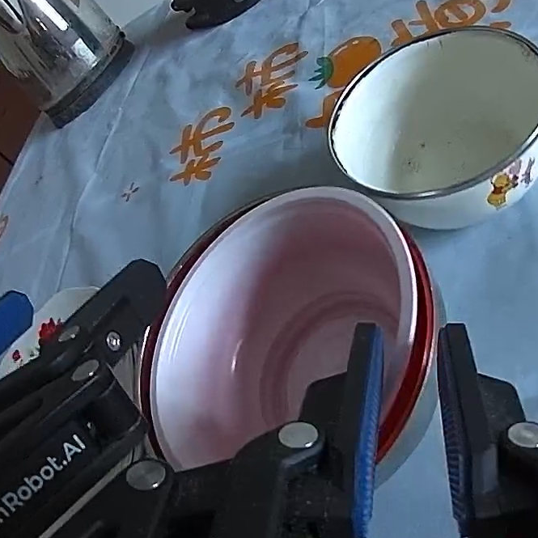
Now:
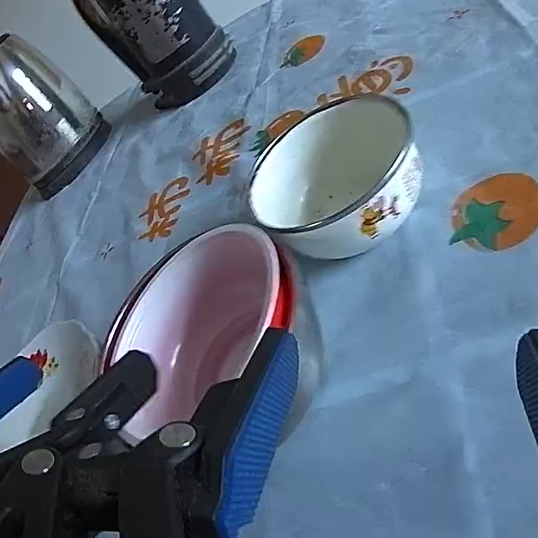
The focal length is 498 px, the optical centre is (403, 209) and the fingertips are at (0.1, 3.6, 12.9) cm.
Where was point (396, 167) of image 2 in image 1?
out of view
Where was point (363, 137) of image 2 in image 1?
[474, 79]
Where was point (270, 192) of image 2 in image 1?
[355, 139]
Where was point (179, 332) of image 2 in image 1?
[243, 311]
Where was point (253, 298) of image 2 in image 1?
[347, 277]
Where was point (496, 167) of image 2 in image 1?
out of view
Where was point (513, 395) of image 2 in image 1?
out of view
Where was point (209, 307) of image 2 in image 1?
[283, 283]
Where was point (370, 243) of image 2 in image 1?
[491, 213]
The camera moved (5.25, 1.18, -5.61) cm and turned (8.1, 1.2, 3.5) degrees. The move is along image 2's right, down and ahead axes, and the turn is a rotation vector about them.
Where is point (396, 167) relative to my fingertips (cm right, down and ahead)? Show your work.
Same point in image 1: out of view, so can't triangulate
Depth ≈ 25.0 cm
Right of the camera = (x - centre x) · depth / focal length = (396 - 403) · 25.0 / 498 = -0.4 cm
Down from the camera = (y - centre y) · depth / focal length = (167 - 209) · 25.0 / 498 = -2.1 cm
From the fingertips = (right, down, depth) - fingertips = (-0.4, -2.1, 25.0) - (0.1, 3.6, 12.9) = (-0.5, -5.7, 12.1) cm
Is that point where the fingertips would close? no
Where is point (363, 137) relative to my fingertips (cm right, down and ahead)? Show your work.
Same point in image 1: (474, 79)
Lens distortion: small
Without the rotation = (474, 79) rotated by (-8.1, -1.2, -3.5) degrees = (456, 149)
Parallax in x = 456 - 363 = 93 px
Pixels from centre = 456 - 403 = 53 px
Depth = (focal length · move right - pixels from centre · move ahead) / parallax = (498 · 5.25 - 53 · (-5.61)) / 93 = (2614.5 - (-297.33)) / 93 = 2911.83 / 93 = 31.3 cm
Right of the camera = (x - centre x) · depth / focal length = (363 - 403) · 31.3 / 498 = -2.5 cm
Down from the camera = (y - centre y) · depth / focal length = (137 - 209) · 31.3 / 498 = -4.5 cm
From the fingertips = (right, down, depth) - fingertips = (-2.5, -4.5, 31.3) - (0.1, 3.6, 12.9) = (-2.6, -8.1, 18.4) cm
Is that point where the fingertips would close? no
